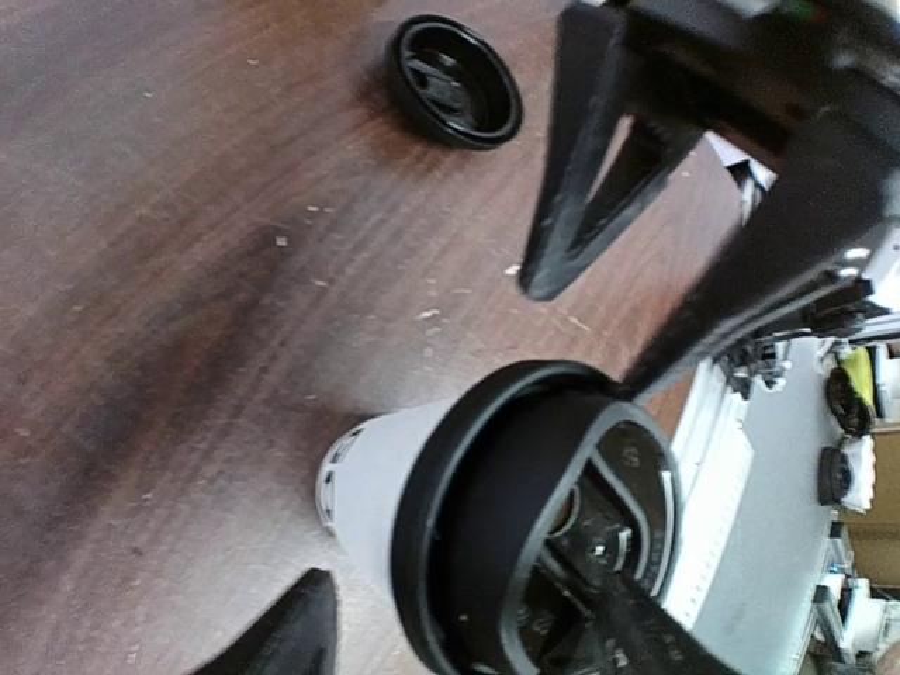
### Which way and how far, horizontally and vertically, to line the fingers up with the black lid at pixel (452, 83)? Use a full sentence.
Before approaching the black lid at pixel (452, 83), the arm must first move 0.010 m to the left and 0.127 m up.

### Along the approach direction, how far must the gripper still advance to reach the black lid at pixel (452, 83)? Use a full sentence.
Along where the gripper points, the separation between its tips and the black lid at pixel (452, 83) is 0.223 m.

